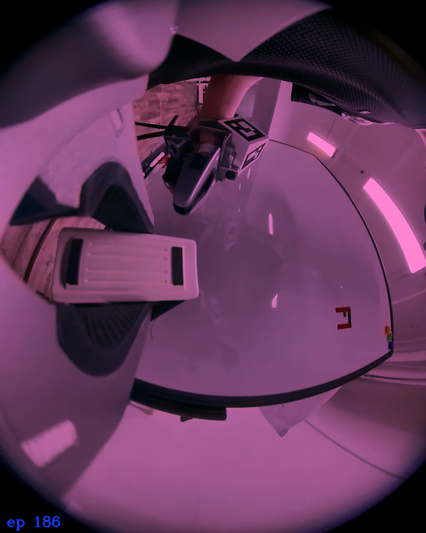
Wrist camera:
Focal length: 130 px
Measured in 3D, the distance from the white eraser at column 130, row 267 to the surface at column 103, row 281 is 21 millimetres.
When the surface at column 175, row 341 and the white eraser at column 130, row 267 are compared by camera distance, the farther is the surface at column 175, row 341.
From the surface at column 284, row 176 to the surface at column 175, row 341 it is 602 millimetres.
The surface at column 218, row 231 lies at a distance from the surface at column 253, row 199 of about 153 millimetres.
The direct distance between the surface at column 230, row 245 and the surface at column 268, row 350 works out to 201 millimetres.
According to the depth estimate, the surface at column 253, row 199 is 306 millimetres from the camera.
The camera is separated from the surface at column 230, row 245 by 247 millimetres.
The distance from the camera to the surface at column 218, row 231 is 259 millimetres.
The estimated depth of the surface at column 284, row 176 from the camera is 378 millimetres.
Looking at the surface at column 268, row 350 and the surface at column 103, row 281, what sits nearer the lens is the surface at column 103, row 281.
